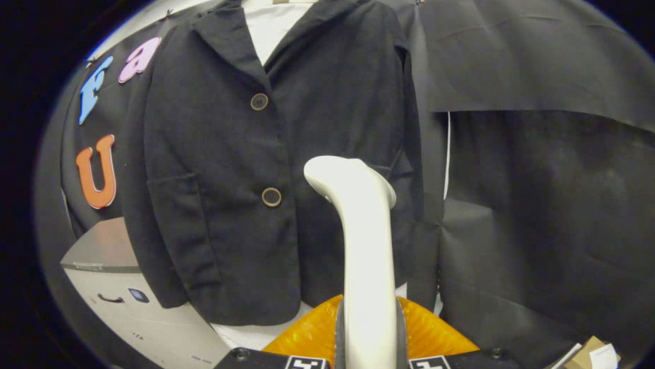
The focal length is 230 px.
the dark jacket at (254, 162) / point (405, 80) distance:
10 inches.
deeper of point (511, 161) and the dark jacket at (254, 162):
Point (511, 161).
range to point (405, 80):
12 inches.
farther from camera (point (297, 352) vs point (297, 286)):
Point (297, 286).
